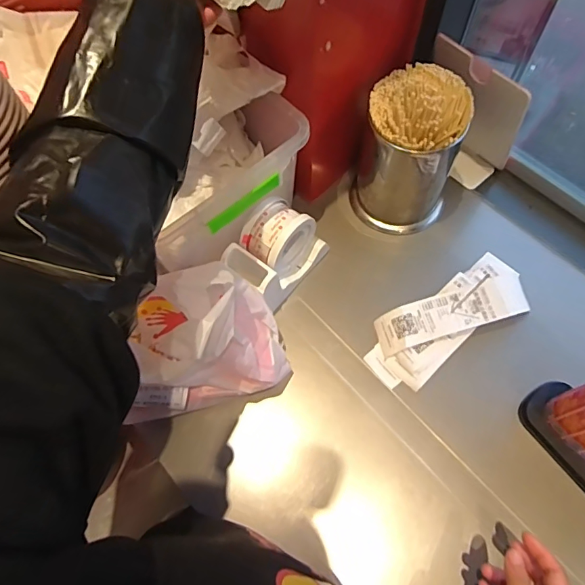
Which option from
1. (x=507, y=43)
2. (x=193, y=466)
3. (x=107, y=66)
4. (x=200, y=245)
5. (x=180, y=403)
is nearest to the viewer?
(x=107, y=66)

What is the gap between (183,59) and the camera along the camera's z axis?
33.7 centimetres

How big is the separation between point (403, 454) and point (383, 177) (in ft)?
1.209

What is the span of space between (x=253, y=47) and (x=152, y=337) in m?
0.371

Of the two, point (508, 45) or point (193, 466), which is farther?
point (508, 45)

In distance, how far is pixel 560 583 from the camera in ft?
1.324

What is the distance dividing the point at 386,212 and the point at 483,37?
1.967 metres

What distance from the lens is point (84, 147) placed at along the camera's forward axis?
11.60 inches

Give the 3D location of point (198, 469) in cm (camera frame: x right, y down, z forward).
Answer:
(-11.7, 21.9, 55.3)

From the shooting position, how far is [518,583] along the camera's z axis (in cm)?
38.8

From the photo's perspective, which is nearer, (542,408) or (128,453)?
(542,408)

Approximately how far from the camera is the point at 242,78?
0.529m

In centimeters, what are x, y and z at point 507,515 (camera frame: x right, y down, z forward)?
(24.7, 25.6, 51.3)

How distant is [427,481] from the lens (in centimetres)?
52.8

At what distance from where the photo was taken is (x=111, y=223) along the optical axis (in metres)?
0.302

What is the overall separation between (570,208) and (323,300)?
0.404 m

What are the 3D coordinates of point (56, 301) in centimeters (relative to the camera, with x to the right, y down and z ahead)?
(-13.0, 0.5, 24.6)

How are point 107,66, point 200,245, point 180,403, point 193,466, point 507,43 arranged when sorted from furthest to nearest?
1. point 507,43
2. point 200,245
3. point 193,466
4. point 180,403
5. point 107,66

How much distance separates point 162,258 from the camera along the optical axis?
1.935ft

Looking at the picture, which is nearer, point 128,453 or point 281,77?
point 281,77

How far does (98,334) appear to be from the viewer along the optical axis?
26.2 cm

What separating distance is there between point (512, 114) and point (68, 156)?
527 mm
